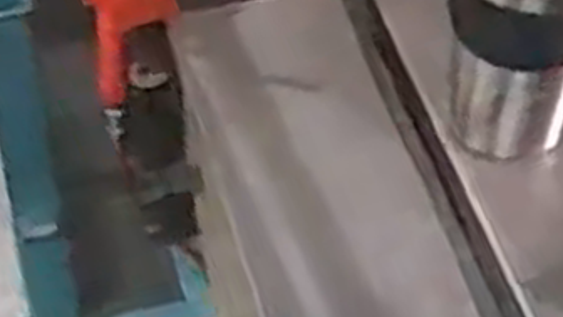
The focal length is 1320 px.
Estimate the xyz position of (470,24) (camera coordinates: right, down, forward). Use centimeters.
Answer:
(10.3, -7.4, 72.8)

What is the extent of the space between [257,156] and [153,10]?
152 mm

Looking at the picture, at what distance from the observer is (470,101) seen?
769 millimetres

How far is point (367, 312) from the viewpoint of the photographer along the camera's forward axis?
27.82 inches

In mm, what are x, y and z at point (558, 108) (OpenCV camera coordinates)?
(159, -29, 763)

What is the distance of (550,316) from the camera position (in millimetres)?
723

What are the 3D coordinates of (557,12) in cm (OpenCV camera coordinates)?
(14.6, -7.7, 70.2)

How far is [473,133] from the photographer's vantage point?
782 mm

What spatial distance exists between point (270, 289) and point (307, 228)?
0.133 feet

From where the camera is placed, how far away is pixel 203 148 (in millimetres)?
770

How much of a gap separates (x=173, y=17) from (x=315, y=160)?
16.9 cm

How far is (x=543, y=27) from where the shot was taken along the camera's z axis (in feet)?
2.335

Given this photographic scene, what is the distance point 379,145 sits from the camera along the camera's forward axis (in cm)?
77.5

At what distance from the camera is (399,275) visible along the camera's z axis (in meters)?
0.711

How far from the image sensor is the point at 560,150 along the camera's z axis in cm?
79.4

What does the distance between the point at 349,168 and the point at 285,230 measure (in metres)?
0.052
